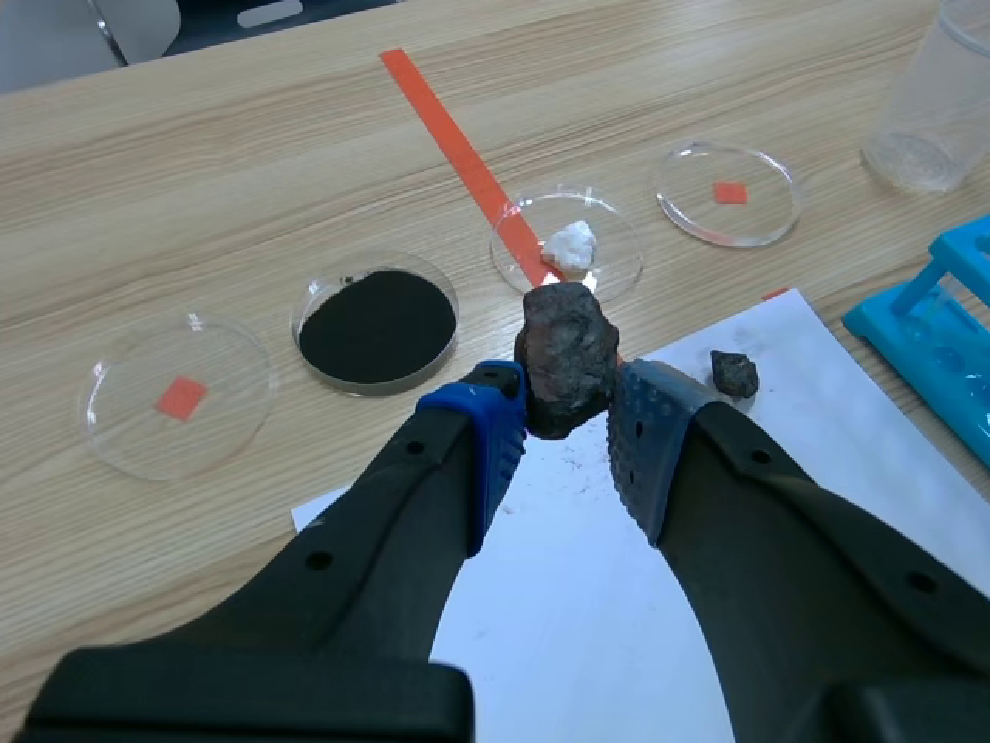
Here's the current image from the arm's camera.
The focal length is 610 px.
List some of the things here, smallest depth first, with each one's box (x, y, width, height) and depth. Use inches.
- white paper sheet: [432, 291, 558, 452]; 9.8 in
- clear petri dish: [80, 313, 197, 167]; 11.7 in
- orange tape strip: [156, 376, 51, 47]; 11.7 in
- blue tube rack: [843, 215, 147, 251]; 12.3 in
- black powder: [299, 269, 157, 115]; 12.6 in
- clear petri dish: [291, 251, 168, 145]; 12.6 in
- white rock: [541, 220, 55, 52]; 13.4 in
- clear petri dish: [489, 186, 155, 117]; 13.8 in
- clear plastic cup: [863, 0, 127, 193]; 14.2 in
- orange tape strip: [381, 50, 182, 236]; 14.8 in
- clear petri dish: [654, 141, 149, 107]; 15.1 in

